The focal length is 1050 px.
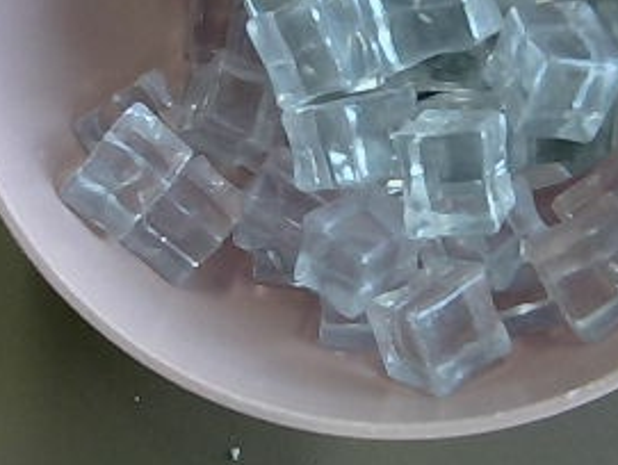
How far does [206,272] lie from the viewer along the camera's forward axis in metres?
0.279

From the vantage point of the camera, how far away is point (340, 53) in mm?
235

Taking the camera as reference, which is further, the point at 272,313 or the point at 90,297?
the point at 272,313

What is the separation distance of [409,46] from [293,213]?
2.12 inches

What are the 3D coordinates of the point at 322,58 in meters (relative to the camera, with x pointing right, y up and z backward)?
(0.003, 0.039, -0.237)

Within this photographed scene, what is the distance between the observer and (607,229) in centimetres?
24.4

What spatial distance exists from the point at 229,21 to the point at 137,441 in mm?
135

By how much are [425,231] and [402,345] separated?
2.9 centimetres

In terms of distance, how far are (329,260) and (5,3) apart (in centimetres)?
10.1

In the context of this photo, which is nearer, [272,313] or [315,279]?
[315,279]

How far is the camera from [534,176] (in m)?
0.251

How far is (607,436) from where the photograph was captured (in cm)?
31.7

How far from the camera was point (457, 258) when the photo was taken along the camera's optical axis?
0.804 ft

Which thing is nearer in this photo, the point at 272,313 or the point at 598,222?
the point at 598,222

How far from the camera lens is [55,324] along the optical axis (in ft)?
1.088

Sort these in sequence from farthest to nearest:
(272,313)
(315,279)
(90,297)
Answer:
1. (272,313)
2. (315,279)
3. (90,297)

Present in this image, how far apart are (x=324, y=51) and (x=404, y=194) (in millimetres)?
37

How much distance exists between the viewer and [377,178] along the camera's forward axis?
0.239m

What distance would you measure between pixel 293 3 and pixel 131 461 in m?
0.164

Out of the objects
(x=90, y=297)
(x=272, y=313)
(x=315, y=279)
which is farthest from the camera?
(x=272, y=313)

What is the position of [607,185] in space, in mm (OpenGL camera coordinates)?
(70, 11, -252)

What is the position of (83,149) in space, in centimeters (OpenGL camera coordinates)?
(-6.0, 2.2, -27.6)

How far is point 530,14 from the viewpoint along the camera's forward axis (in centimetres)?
23.1
